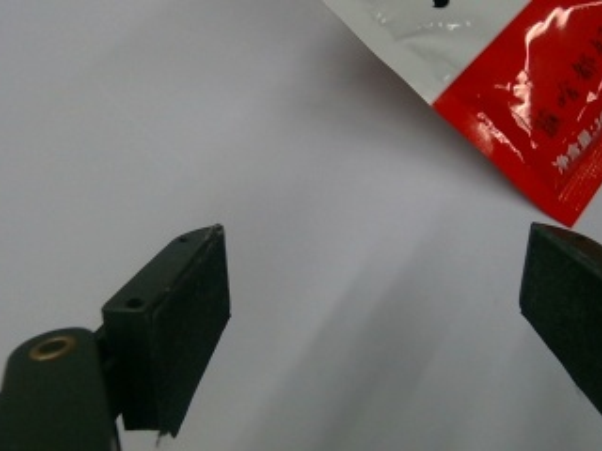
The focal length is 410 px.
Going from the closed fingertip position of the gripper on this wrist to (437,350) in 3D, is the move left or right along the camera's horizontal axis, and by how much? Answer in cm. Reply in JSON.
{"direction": "right", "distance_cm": 2.7}

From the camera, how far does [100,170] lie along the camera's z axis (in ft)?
0.693

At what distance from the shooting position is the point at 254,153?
19.0 centimetres

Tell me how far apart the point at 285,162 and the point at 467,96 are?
8.0cm

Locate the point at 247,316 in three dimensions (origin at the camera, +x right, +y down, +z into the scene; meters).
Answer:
(-0.020, 0.034, 0.155)

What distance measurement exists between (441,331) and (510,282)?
0.030 metres

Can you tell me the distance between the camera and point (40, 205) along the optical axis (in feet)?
0.689

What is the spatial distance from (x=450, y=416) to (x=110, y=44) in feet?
0.902

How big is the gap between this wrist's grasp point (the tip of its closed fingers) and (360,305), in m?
0.040

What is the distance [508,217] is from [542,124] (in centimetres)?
3.7

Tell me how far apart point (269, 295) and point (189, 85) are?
0.432 ft

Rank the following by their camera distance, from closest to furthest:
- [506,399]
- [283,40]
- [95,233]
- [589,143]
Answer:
[506,399] → [589,143] → [95,233] → [283,40]

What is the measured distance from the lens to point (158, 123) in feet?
0.710

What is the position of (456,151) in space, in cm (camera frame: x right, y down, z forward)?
(6.4, -3.1, 16.4)

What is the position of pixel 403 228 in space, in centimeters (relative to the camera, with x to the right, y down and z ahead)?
(4.0, 0.1, 15.5)

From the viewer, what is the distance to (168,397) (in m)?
0.072

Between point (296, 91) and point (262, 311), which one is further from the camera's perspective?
point (296, 91)

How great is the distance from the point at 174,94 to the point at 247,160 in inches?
2.67

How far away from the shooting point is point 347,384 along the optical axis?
13.5 cm

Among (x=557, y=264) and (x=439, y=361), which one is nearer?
(x=557, y=264)

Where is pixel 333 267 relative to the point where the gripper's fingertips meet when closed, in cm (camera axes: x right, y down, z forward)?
(-0.6, 0.9, 4.3)

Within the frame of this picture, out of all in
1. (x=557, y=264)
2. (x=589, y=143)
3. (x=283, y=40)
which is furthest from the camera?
(x=283, y=40)

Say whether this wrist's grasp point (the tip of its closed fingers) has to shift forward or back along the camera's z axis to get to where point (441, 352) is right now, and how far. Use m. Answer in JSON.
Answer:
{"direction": "forward", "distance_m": 0.019}

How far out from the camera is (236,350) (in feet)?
0.493

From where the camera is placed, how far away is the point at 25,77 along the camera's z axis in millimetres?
266

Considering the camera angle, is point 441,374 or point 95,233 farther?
point 95,233

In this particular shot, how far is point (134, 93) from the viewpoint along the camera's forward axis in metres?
0.233
